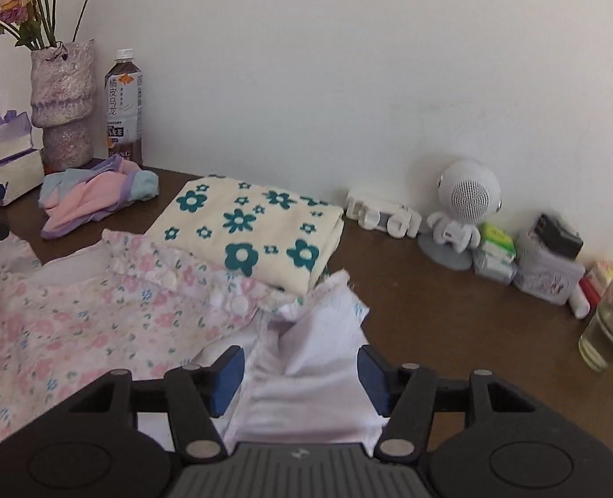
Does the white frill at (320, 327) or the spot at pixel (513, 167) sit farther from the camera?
the spot at pixel (513, 167)
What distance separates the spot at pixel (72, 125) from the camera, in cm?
around 45.6 cm
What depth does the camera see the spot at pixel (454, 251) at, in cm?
around 40.9 cm
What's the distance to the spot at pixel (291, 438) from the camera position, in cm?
around 17.8 cm
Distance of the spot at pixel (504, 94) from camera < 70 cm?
yes
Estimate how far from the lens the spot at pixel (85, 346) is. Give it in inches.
around 8.3 in
